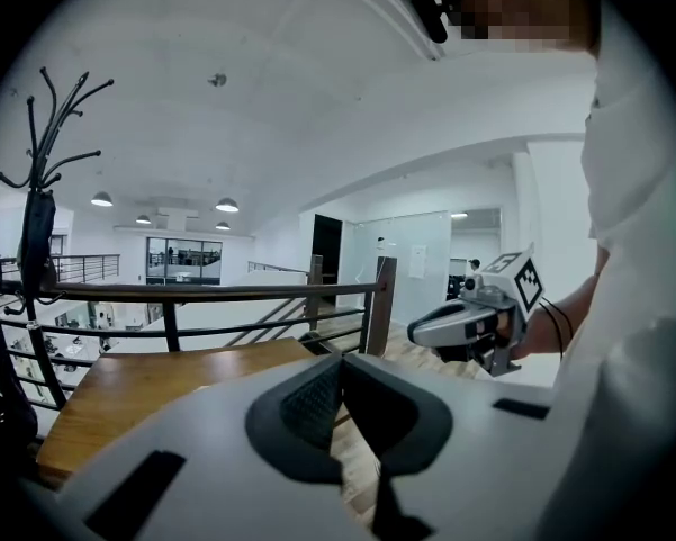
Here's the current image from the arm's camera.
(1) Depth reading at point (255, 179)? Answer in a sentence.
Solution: Point (255, 179) lies at roughly 4.04 meters from the camera.
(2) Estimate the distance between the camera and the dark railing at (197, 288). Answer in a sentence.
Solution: The camera is separated from the dark railing at (197, 288) by 0.68 meters.
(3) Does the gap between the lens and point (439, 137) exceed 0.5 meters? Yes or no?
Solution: yes
